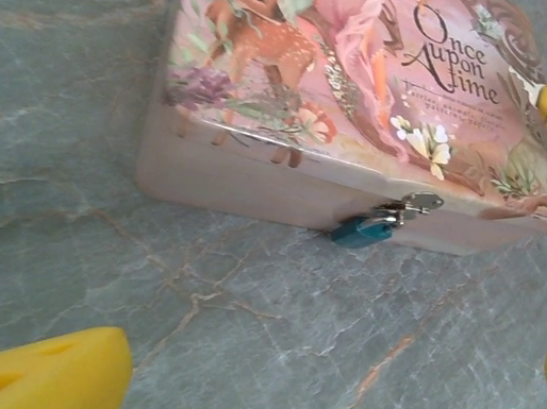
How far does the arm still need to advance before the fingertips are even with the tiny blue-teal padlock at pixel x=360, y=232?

12.4 cm

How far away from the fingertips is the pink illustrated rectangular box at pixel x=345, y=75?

12.9 cm

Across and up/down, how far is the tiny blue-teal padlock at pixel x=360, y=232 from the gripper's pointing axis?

right: 1.2 cm; down: 4.5 cm

